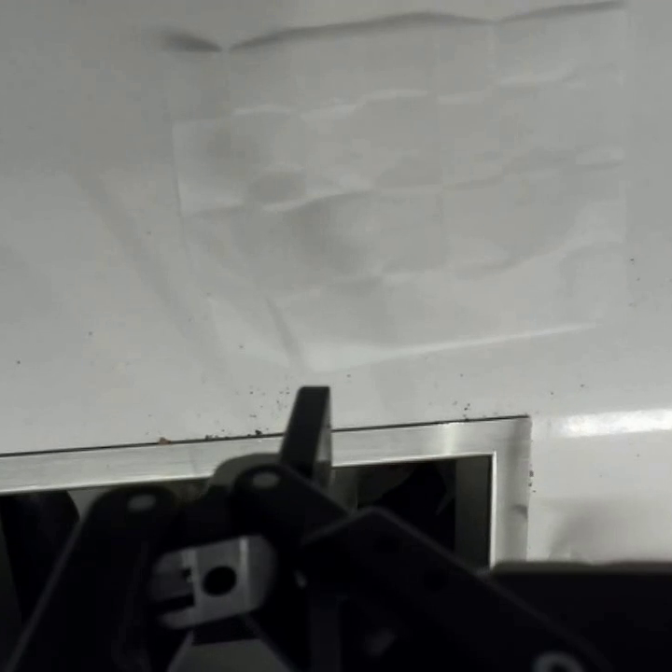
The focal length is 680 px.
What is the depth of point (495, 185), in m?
0.275
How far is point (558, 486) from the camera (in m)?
0.321
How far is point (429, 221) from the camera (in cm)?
27.7
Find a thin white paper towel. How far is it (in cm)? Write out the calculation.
Pixel: (399, 143)
Edges: (179, 188), (622, 181)
Apparent size = sqrt((622 - 179)^2 + (188 - 181)^2) = 443 px
Real size: about 17.6 cm
Depth = focal length * real size / apparent size = 680 * 17.6 / 443 = 27.0 cm
